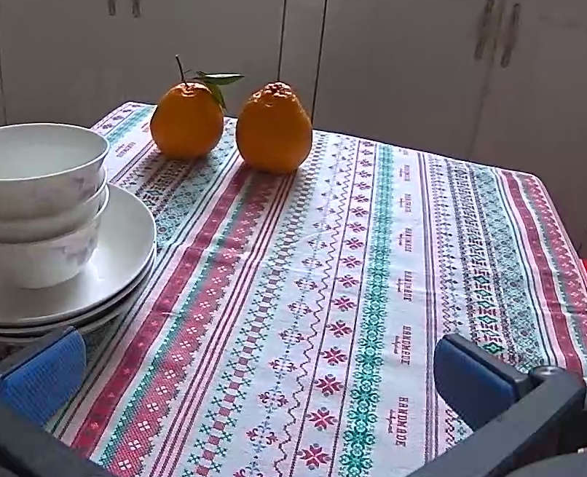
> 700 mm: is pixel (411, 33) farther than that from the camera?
yes
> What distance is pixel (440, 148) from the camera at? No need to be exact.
1221 mm
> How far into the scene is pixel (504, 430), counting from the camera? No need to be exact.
75 mm
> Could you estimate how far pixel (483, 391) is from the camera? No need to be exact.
107 mm
